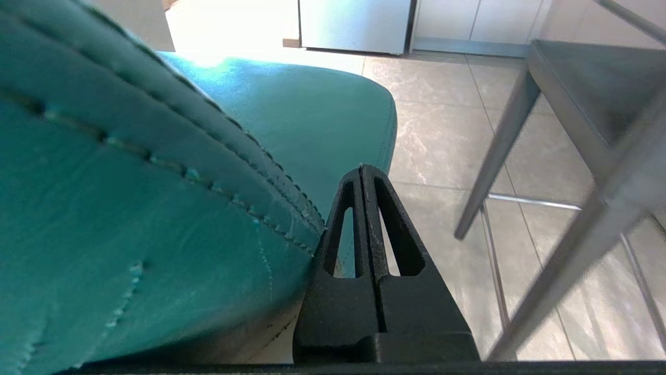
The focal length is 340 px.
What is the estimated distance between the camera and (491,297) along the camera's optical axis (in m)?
0.917

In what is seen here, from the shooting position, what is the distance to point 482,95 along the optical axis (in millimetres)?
1785

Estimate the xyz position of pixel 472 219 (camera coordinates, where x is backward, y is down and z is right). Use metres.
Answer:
(-1.005, 0.093, 0.415)

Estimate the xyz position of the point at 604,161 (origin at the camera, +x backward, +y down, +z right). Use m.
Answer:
(-0.414, -0.033, 0.337)

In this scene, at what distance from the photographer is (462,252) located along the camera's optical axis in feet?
3.379

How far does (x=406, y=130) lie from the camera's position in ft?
5.006

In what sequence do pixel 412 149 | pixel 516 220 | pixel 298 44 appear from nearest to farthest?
pixel 516 220 → pixel 412 149 → pixel 298 44

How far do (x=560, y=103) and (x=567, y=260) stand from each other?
0.851 ft

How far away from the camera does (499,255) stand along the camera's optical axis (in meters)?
1.021

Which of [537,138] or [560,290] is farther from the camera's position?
[537,138]

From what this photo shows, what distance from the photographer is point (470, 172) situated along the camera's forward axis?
52.19 inches

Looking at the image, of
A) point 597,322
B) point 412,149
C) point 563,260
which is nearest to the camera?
point 563,260

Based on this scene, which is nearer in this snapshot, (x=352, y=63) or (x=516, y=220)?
(x=516, y=220)

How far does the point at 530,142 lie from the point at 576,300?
0.794 m

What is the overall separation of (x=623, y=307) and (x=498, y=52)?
1.701 m

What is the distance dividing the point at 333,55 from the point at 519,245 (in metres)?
1.597

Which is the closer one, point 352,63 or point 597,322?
point 597,322

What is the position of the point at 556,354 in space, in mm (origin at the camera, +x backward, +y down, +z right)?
(-798, 402, 534)

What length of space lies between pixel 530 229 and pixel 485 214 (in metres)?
0.245

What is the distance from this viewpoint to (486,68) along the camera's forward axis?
1.995 meters

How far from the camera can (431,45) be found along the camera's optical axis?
215.8 centimetres

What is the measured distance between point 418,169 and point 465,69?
107.0 cm

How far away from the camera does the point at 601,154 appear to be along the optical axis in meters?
0.422
